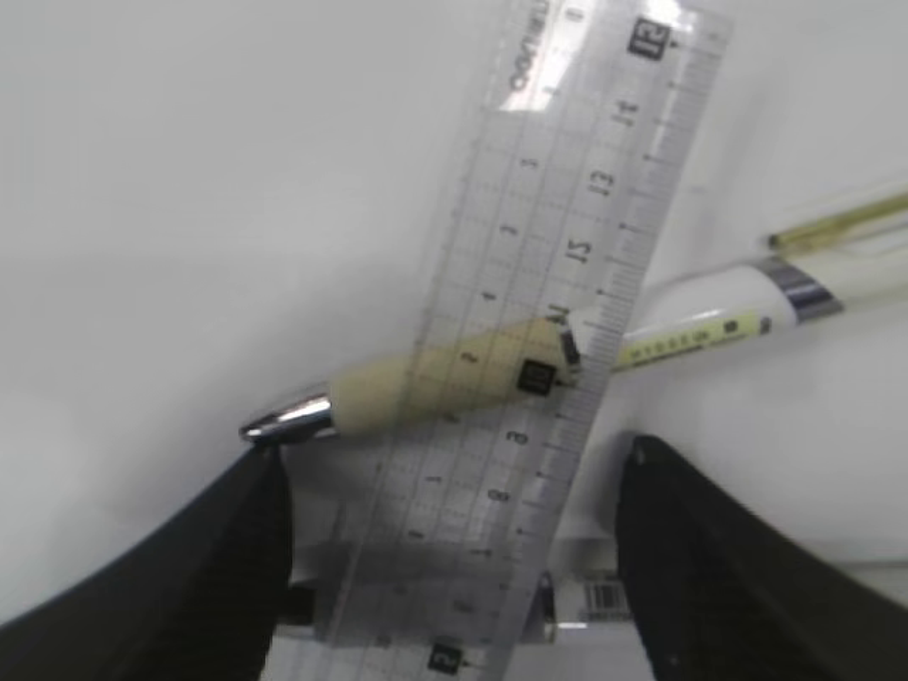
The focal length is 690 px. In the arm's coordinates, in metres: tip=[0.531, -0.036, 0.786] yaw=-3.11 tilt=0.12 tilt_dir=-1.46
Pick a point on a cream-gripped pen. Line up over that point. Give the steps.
Cream-gripped pen: pixel (426, 388)
Spot straight below the gripper: (450, 459)
Error right in the picture ≈ -0.004 m
Error up in the picture ≈ 0.018 m
Picture right, in the arm's axes = (cos(yaw), sin(yaw)) = (cos(-3.11), sin(-3.11)) = (-1.000, -0.032)
Picture up, in the arm's axes = (-sin(yaw), cos(yaw)) = (0.032, -1.000)
Move = error right × picture right + error up × picture up = -0.004 × (-1.000, -0.032) + 0.018 × (0.032, -1.000) = (0.005, -0.018) m
Goal = tip + move = (0.531, -0.036) + (0.005, -0.018) = (0.536, -0.054) m
Distance to move = √(0.005² + (-0.018)²) = 0.019 m
Already lined up (within 0.02 m)? 0.019 < 0.02, so yes
